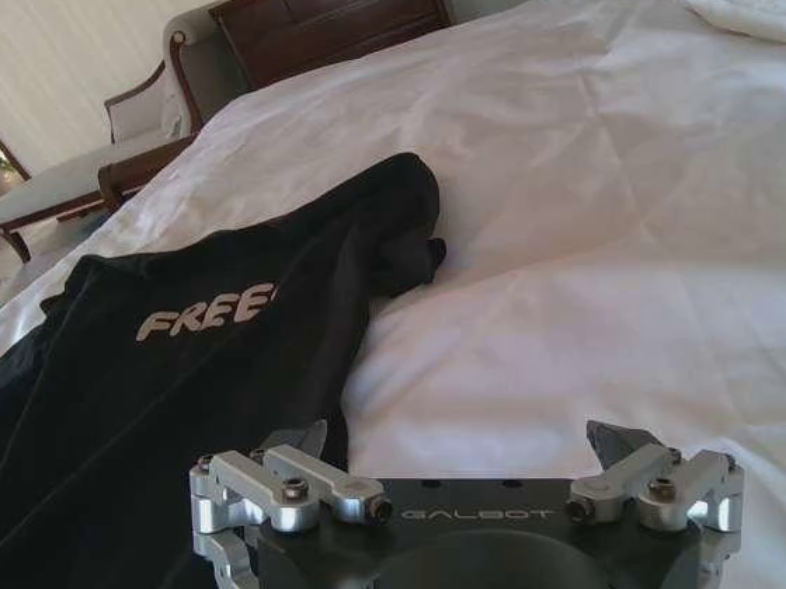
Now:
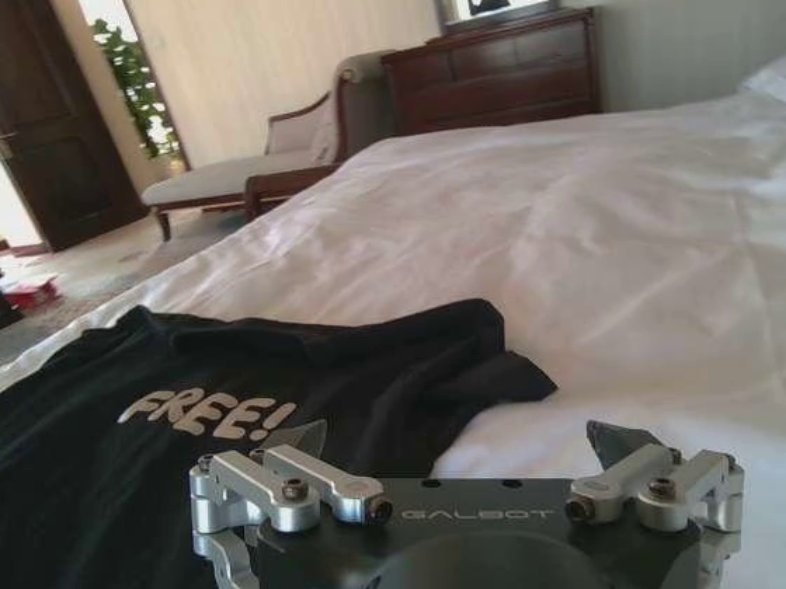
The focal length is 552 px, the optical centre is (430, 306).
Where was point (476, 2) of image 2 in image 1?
out of view
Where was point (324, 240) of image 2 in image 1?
[201, 209]
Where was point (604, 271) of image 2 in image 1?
[479, 170]
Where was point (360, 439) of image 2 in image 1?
[285, 376]
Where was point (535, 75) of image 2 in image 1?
[376, 1]
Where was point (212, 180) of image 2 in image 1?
[60, 182]
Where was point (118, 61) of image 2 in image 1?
out of view
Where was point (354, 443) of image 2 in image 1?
[281, 382]
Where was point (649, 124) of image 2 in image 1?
[494, 27]
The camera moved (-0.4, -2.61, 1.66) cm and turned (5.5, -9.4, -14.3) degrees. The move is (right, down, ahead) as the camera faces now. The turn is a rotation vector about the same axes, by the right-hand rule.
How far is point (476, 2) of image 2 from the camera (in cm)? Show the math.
Same point in image 1: out of view, so can't triangulate
Estimated depth ~ 311.7 cm
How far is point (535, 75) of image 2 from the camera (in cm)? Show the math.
Same point in image 1: (376, 1)
Lens distortion: small
With the camera's turn undone = (376, 1) rotated by (-5.5, 9.4, 14.3) degrees = (534, 72)
Shift in y = 72 - 75 = -3 px, too small to triangulate
Estimated depth ~ 277.5 cm
